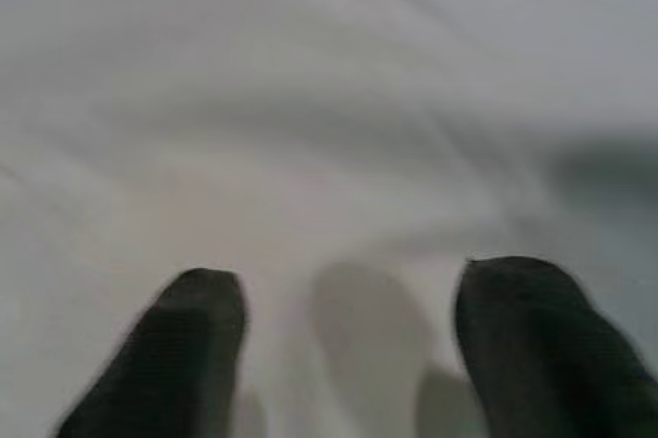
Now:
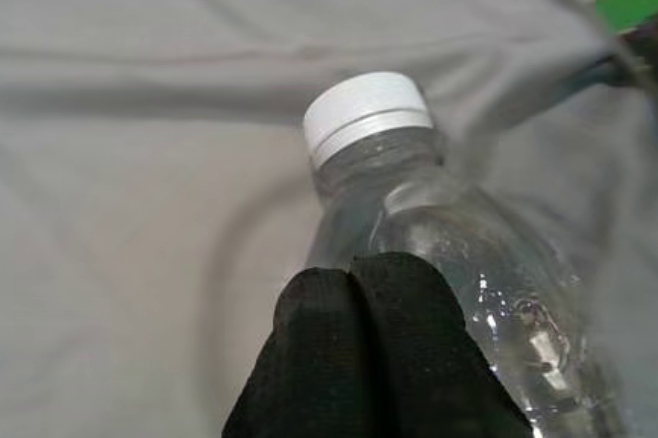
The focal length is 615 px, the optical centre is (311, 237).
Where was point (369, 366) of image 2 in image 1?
on the gripper
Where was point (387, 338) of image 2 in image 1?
on the gripper
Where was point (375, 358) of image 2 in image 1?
on the gripper
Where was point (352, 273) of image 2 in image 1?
on the gripper
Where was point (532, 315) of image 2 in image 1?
out of view
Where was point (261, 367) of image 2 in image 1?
on the gripper
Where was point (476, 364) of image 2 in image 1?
on the gripper
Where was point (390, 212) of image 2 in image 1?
out of view
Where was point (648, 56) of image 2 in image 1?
out of view
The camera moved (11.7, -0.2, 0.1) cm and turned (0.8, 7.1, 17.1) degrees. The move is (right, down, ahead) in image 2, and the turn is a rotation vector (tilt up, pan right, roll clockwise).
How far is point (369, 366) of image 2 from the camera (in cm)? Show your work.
Same point in image 1: it moves with the camera, so can't triangulate
Depth by eye ≈ 6.5 cm
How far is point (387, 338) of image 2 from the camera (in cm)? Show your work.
Same point in image 1: it moves with the camera, so can't triangulate
Depth by eye ≈ 6.7 cm
